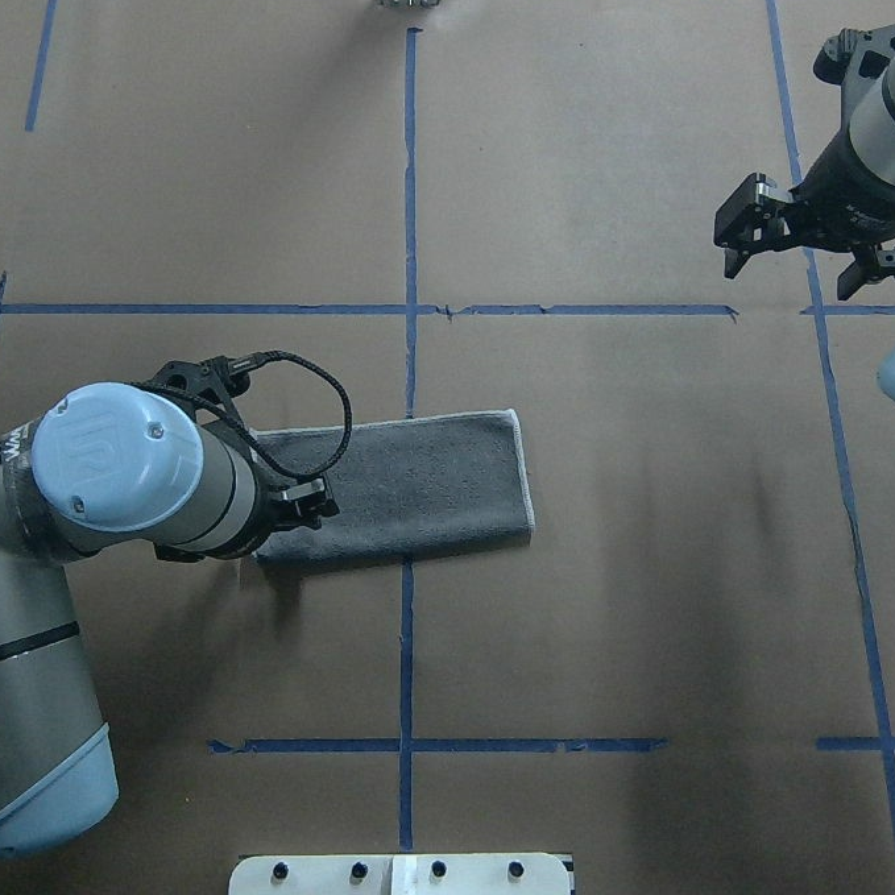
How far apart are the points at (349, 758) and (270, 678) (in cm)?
9.3
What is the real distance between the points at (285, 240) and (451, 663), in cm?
44.5
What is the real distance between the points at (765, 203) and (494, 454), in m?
0.32
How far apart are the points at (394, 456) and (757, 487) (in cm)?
33.1
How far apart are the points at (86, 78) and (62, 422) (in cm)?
64.8
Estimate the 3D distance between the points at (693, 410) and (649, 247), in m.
0.18
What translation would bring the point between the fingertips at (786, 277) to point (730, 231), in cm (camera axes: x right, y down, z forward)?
-6.5, -2.3, -6.5
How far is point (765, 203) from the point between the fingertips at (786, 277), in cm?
11.5
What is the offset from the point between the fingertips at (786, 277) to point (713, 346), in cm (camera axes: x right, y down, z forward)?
-1.1, 4.2, 15.3
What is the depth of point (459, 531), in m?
0.81
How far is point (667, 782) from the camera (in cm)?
74.8
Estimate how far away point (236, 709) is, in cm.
76.5
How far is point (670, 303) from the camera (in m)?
0.90
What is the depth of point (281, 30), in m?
1.02
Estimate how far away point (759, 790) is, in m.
0.74
